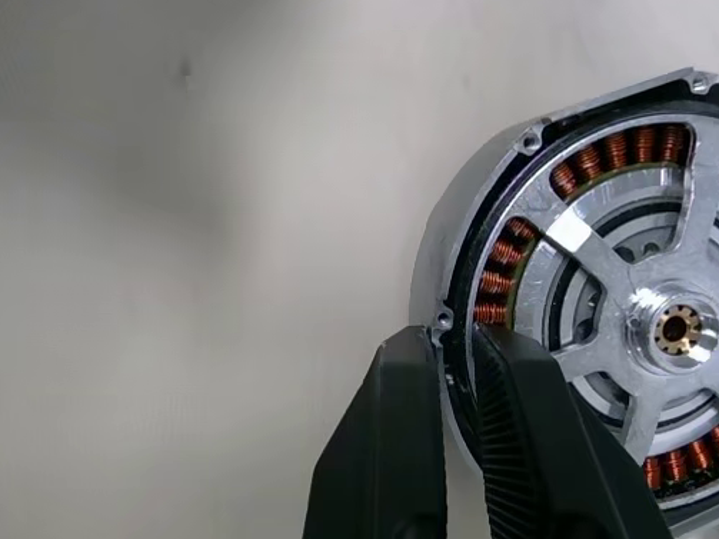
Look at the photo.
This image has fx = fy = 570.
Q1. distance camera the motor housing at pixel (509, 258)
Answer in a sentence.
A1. Judging by eye, the motor housing at pixel (509, 258) is 0.105 metres from the camera.

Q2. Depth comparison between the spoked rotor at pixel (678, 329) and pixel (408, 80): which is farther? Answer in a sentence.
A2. Given the spoked rotor at pixel (678, 329) and pixel (408, 80), the farther one from the lens is pixel (408, 80).

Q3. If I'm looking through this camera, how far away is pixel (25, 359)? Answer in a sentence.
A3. The picture puts pixel (25, 359) at a depth of 0.101 metres.

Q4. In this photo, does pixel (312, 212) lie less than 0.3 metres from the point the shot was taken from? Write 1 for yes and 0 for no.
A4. 1

